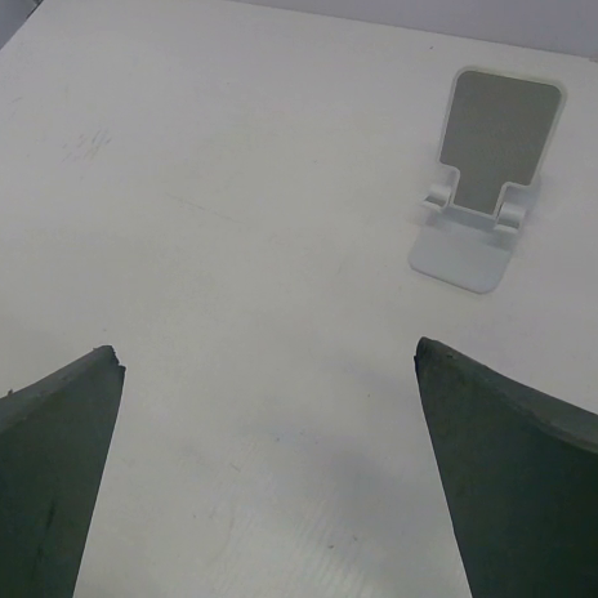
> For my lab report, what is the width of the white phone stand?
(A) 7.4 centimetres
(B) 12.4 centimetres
(A) 7.4 centimetres
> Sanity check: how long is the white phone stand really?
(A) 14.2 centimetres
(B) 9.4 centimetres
(A) 14.2 centimetres
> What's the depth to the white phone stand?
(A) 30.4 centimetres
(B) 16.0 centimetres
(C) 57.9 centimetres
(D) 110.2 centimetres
(A) 30.4 centimetres
